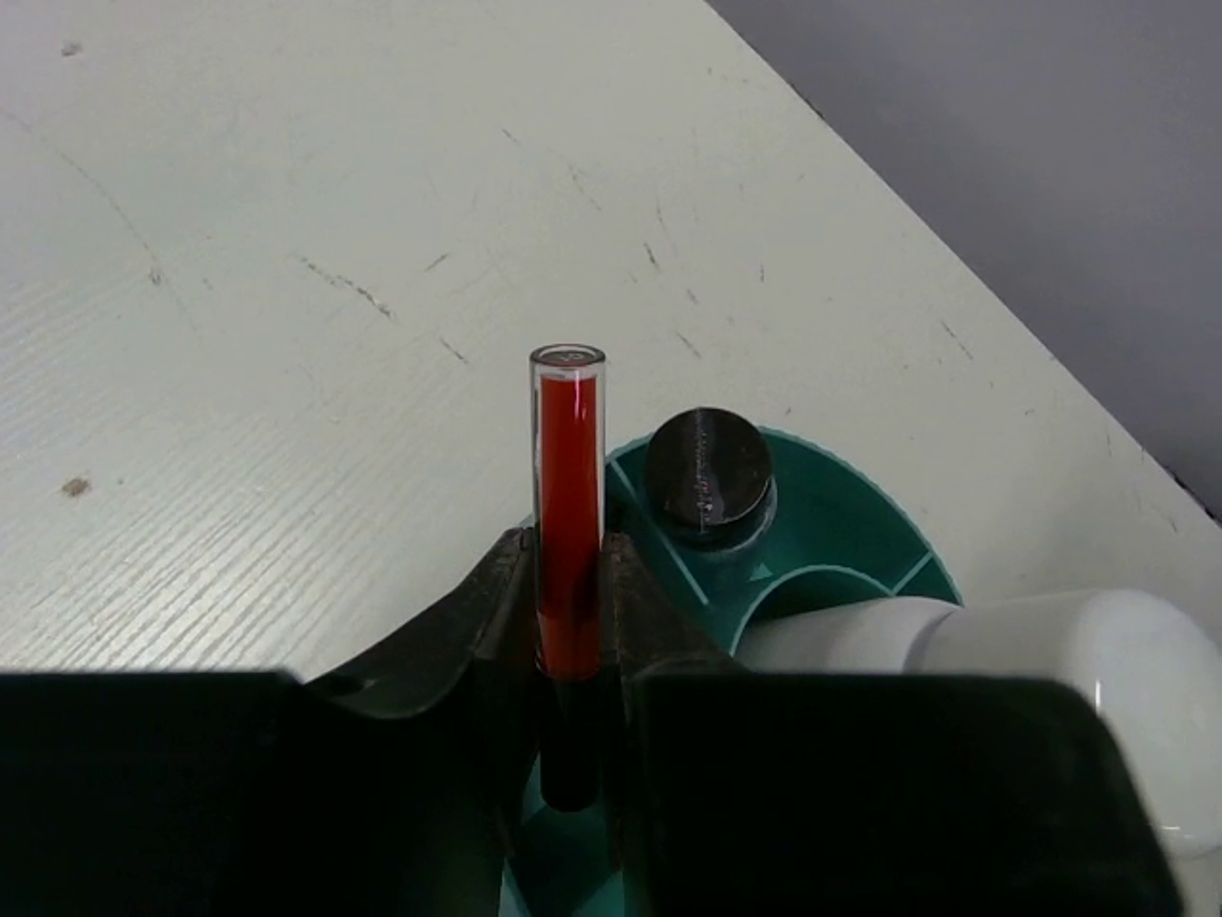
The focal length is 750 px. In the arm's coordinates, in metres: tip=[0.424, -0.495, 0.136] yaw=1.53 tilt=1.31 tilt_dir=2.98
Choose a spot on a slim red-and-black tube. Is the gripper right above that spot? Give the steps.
Slim red-and-black tube: at (568, 478)
Going straight down, the gripper lands at: (569, 550)
Gap right in the image ≈ -0.008 m
Gap up in the image ≈ 0.007 m
Image right, in the arm's axes = (cos(yaw), sin(yaw)) = (cos(1.53), sin(1.53)) = (0.041, 0.999)
Image up, in the arm's axes = (-sin(yaw), cos(yaw)) = (-0.999, 0.041)
Move = gap right · image right + gap up · image up = -0.008 · (0.041, 0.999) + 0.007 · (-0.999, 0.041) = (-0.007, -0.008) m
Goal = tip + move = (0.424, -0.495) + (-0.007, -0.008) = (0.417, -0.503) m
Distance to move = √((-0.007)² + (-0.008)²) = 0.011 m
Lined up (within 0.02 m)? 0.011 < 0.02, so yes
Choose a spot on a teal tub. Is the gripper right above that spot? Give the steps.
Teal tub: at (850, 545)
Going straight down, the gripper lands at: (569, 550)
Gap right in the image ≈ 0.103 m
Gap up in the image ≈ 0.023 m
Image right, in the arm's axes = (cos(yaw), sin(yaw)) = (cos(1.53), sin(1.53)) = (0.041, 0.999)
Image up, in the arm's axes = (-sin(yaw), cos(yaw)) = (-0.999, 0.041)
Move = gap right · image right + gap up · image up = 0.103 · (0.041, 0.999) + 0.023 · (-0.999, 0.041) = (-0.019, 0.104) m
Goal = tip + move = (0.424, -0.495) + (-0.019, 0.104) = (0.405, -0.391) m
Distance to move = √((-0.019)² + 0.104²) = 0.106 m
Lined up (within 0.02 m)? 0.106 ≥ 0.02, so no
